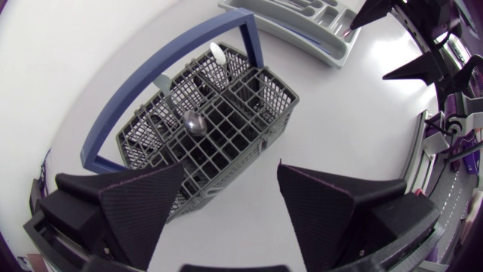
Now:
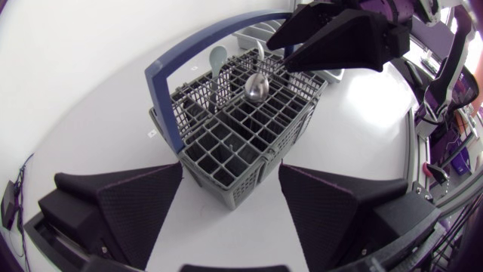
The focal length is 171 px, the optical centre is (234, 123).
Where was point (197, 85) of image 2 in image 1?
[150, 106]
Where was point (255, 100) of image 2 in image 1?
[196, 133]
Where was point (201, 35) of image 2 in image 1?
[100, 122]
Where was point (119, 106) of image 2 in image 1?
hidden
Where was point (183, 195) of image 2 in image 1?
hidden
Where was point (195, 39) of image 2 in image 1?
[97, 130]
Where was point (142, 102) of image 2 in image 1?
hidden
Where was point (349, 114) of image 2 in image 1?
[348, 109]
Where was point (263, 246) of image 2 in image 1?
[226, 243]
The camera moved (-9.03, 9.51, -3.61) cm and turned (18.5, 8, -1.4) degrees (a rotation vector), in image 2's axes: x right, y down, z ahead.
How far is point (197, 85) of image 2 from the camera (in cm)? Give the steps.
Same point in image 1: (150, 106)
Lens distortion: too large to triangulate
Estimated depth ≈ 23.5 cm
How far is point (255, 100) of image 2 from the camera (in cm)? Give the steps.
Same point in image 1: (196, 133)
Lens distortion: small
With the camera's turn undone = (196, 133) rotated by (-18.5, -8, 1.4) degrees = (165, 192)
Parallax in y = 192 − 100 = 92 px
Pixels from centre = 192 − 123 = 69 px
Depth = (focal length × move down − pixels from centre × move ahead) / parallax = (171 × 9.51 − 69 × (-3.61)) / 92 = (1626.21 − (-249.09)) / 92 = 1875.3 / 92 = 20.4 cm
